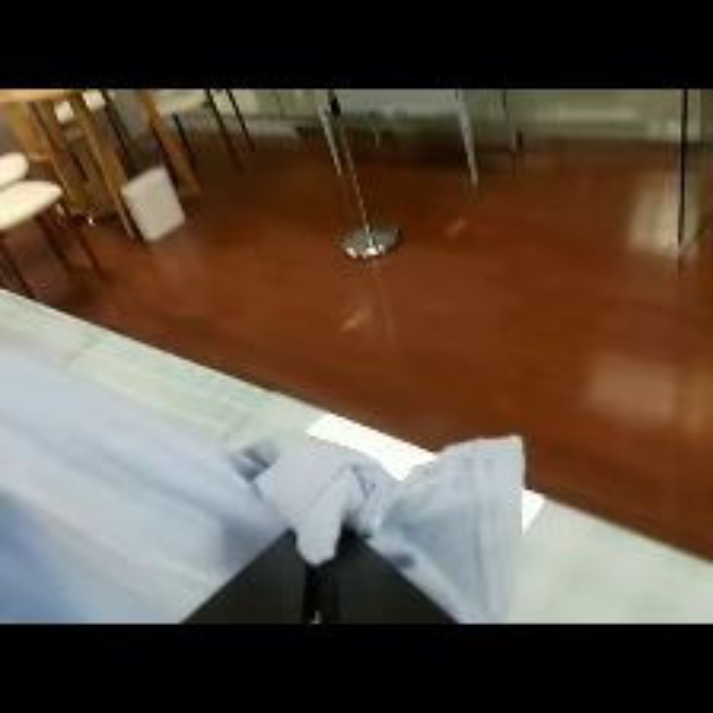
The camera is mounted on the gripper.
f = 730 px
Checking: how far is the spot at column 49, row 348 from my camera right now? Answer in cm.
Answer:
144.1 cm or so.
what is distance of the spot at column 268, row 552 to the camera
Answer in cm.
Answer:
Around 16.7 cm.
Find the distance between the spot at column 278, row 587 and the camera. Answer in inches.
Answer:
I'd say 5.8 in.
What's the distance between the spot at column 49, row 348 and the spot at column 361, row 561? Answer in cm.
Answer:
Best guess: 139.0 cm.
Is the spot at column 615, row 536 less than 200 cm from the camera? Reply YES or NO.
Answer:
YES.
